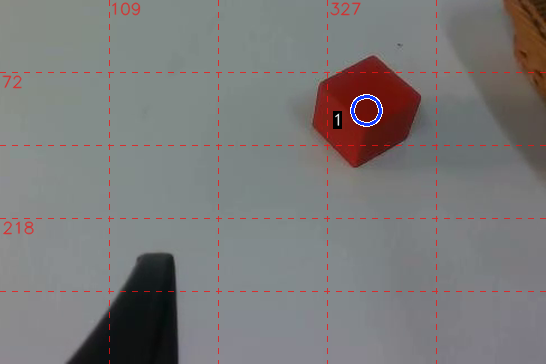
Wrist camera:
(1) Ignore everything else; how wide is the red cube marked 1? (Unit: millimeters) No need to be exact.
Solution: 66
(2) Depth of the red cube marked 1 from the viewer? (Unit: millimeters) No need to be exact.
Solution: 450
